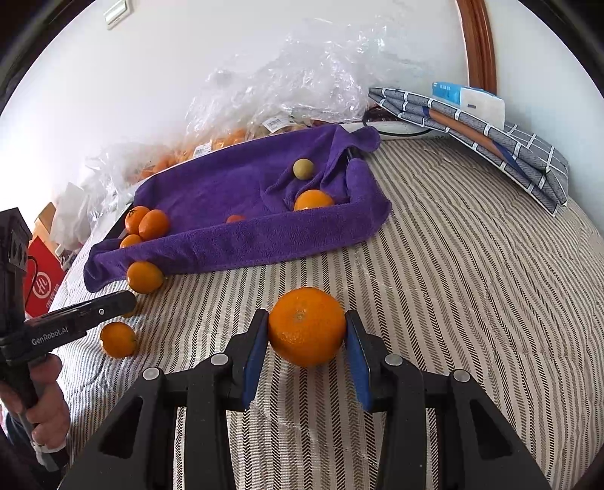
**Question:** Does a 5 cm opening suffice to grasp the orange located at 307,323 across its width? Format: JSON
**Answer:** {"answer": true}

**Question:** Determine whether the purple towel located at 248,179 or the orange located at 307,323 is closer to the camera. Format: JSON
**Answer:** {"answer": "orange"}

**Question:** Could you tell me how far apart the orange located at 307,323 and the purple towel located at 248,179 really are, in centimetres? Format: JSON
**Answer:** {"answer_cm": 23.1}

